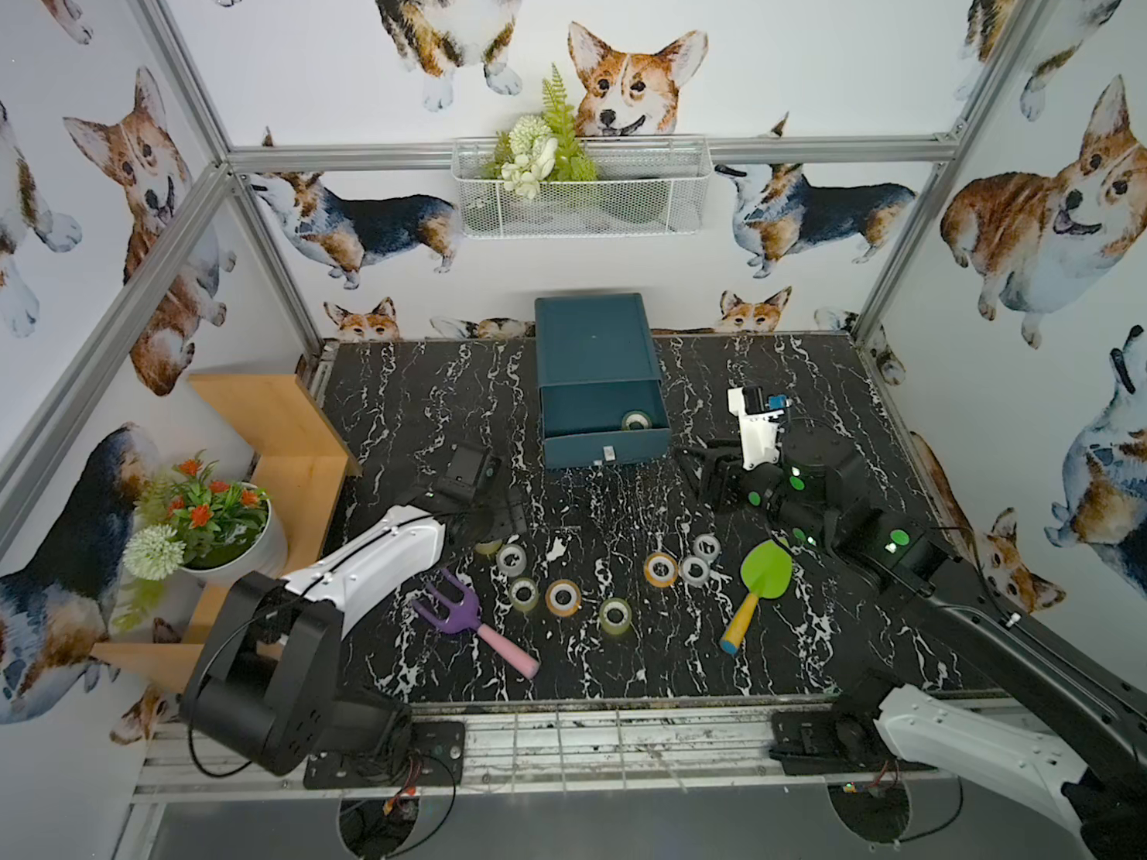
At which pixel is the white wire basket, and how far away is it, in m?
(643, 186), 0.863 m
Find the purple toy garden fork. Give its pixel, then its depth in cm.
(463, 611), 87.4 cm
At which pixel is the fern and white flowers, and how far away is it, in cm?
(546, 148), 79.1 cm
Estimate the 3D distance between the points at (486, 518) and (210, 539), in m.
0.36
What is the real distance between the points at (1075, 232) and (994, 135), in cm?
23.9
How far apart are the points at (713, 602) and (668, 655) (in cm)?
10.7
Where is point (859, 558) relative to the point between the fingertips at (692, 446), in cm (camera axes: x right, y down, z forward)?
10.5, 8.0, -21.2
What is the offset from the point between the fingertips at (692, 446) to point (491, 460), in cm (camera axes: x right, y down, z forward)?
-25.5, 1.9, 0.1
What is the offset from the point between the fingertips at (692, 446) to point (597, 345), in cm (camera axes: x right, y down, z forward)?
-11.0, -14.2, 19.1
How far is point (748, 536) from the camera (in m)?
0.95
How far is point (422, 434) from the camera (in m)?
1.09
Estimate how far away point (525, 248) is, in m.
1.11
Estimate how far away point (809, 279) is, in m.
1.18
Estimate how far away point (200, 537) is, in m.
0.75
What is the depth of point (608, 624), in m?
0.85
